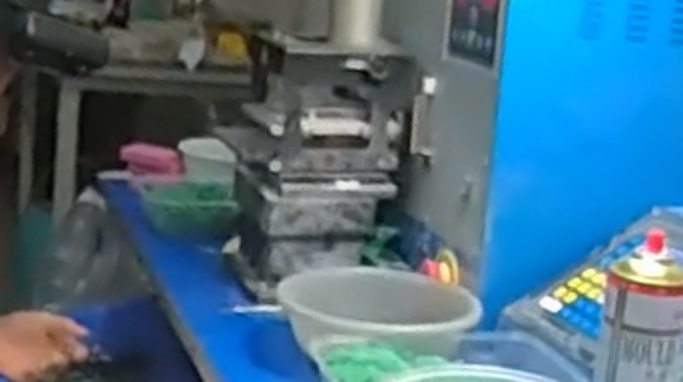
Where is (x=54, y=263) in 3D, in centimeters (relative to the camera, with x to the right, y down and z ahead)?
(-42.1, 10.7, 176.9)

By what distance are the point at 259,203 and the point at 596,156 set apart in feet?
1.195

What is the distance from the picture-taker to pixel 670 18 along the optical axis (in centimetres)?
108.5

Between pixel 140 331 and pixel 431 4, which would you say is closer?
pixel 431 4

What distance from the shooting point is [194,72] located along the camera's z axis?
2.716m

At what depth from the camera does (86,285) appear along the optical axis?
1769 millimetres

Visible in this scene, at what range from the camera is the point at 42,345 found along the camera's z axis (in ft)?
4.158

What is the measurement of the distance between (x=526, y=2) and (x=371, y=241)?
36.7cm

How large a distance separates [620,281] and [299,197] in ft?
1.402

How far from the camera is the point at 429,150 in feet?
3.984

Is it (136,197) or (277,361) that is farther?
(136,197)

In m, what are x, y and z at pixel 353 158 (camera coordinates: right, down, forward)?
(0.013, -0.034, 1.222)

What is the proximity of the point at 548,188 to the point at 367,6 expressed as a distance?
0.284 m

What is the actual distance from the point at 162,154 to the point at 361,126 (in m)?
0.489

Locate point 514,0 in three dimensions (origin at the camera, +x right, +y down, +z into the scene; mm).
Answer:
(156, -172, 1048)

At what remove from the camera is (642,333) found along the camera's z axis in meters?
0.853

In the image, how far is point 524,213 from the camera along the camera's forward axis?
1.094 meters

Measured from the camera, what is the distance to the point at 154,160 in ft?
5.371

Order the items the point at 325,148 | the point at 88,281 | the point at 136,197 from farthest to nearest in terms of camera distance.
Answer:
1. the point at 88,281
2. the point at 136,197
3. the point at 325,148

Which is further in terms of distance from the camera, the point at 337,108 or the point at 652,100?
the point at 337,108

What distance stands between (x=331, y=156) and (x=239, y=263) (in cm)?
19.4

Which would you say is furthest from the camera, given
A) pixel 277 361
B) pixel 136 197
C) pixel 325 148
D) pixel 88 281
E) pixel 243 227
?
pixel 88 281

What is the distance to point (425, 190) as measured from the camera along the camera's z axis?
123.0 cm
